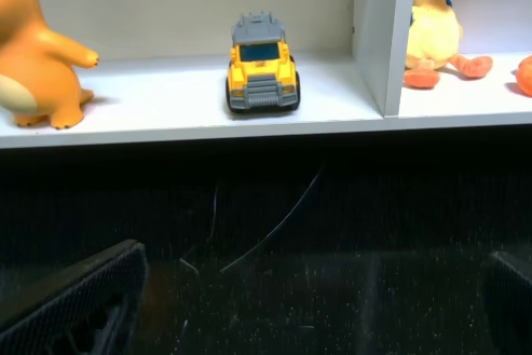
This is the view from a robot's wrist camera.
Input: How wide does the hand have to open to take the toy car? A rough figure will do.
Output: 52 millimetres
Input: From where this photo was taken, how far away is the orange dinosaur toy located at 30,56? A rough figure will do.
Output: 265 millimetres
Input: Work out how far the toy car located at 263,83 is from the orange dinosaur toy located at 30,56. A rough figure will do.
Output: 179 millimetres
